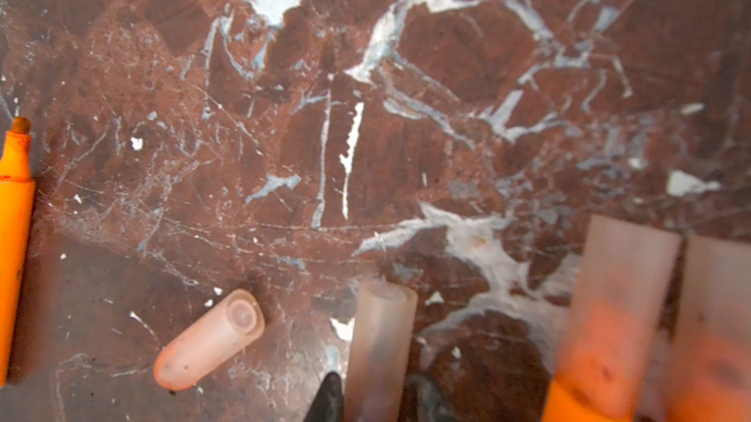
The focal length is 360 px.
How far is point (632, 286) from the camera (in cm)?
7.1
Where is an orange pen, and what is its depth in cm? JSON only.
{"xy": [7, 209], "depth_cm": 15.5}
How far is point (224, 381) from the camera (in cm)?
12.3
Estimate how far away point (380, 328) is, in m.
0.087
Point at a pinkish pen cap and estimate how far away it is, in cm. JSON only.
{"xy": [230, 326], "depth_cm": 10.5}
